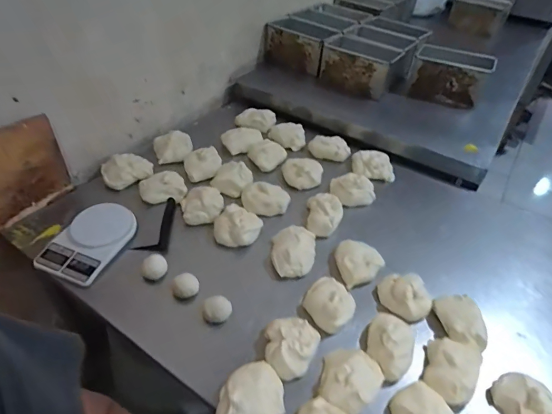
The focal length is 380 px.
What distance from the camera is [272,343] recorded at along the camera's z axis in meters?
0.700

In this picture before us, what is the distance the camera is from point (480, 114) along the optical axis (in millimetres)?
1370

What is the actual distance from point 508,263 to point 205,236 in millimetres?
745

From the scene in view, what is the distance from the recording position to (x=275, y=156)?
1.174m

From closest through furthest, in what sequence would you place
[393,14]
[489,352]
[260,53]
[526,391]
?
[526,391] → [489,352] → [260,53] → [393,14]

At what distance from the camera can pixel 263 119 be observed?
1.321 meters

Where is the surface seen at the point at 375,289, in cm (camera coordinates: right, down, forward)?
(22.0, 18.2, 84.0)

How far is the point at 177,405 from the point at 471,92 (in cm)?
143.6

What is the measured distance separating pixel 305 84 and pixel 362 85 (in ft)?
0.778

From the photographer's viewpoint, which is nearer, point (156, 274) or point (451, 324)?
point (451, 324)

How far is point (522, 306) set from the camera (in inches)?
32.54

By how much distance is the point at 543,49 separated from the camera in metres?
2.297

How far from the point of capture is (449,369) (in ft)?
2.216

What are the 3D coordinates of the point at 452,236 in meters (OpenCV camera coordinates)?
(0.463, 0.077, 0.995)

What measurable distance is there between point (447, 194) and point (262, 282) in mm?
652

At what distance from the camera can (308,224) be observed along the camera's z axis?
952mm

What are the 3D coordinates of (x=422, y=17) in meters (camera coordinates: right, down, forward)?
(0.805, -1.039, 2.084)

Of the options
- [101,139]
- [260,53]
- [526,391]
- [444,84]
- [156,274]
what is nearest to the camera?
[526,391]

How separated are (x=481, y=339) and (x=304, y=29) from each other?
1.497 metres

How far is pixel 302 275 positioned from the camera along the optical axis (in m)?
0.858

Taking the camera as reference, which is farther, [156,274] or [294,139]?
[294,139]

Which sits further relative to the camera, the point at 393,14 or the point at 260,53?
the point at 393,14

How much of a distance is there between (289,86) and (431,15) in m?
1.208
